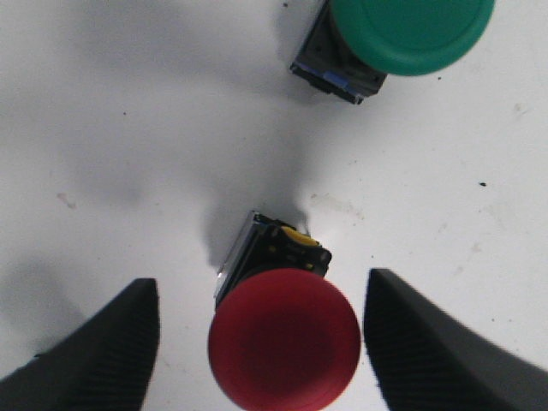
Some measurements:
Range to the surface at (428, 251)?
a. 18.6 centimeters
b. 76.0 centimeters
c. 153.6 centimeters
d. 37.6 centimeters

a. 18.6 centimeters

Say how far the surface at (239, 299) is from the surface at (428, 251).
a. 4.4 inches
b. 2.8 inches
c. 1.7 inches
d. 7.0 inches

a. 4.4 inches

